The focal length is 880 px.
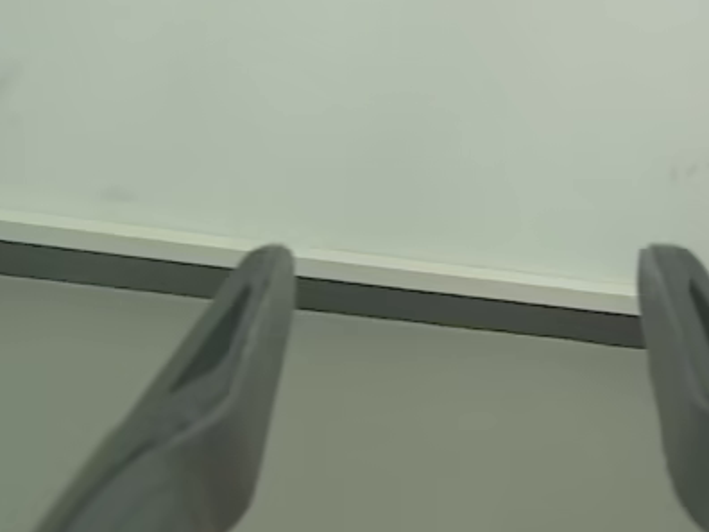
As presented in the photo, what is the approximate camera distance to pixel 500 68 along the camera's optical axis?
0.658m

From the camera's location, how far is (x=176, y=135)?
2.334 feet

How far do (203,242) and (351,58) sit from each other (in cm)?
21.4

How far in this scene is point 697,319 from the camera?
0.094m

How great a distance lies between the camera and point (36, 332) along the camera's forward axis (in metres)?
0.757

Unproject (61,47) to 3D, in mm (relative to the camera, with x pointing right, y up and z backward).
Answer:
(-218, 166, -675)

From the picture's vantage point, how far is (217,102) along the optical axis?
692mm

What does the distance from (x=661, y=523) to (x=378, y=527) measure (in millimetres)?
226

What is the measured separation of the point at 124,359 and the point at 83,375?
0.115 ft

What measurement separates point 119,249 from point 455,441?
1.077 feet

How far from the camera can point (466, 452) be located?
0.707 metres

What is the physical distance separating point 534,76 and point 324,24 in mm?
165

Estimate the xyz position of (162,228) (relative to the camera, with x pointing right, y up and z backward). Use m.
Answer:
(-0.161, 0.033, -0.764)

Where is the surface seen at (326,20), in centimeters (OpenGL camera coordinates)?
(-1.8, 18.4, -64.7)

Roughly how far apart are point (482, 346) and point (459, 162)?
188mm

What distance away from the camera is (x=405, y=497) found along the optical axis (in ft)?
2.188

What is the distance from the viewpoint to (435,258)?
2.516 ft

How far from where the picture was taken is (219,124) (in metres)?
0.703
